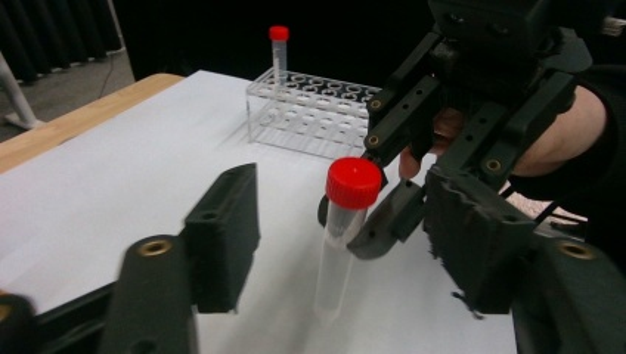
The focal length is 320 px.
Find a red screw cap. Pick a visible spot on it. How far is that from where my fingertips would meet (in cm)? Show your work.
Where the fingertips would meet: at (340, 198), depth ≈ 11.4 cm
Red screw cap: at (355, 179), depth ≈ 12.6 cm
Ahead = object depth − fingertip depth = 12.6 − 11.4 = 1.2 cm
Right of the fingertips ≈ 0.7 cm
Down from the fingertips ≈ -0.7 cm
Distance = √(ahead² + right² + down²) = √(1.2² + 0.7² + (-0.7)²) = 1.6 cm
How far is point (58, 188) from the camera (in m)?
0.324
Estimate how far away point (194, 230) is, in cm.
7.6
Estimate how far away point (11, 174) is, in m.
0.334
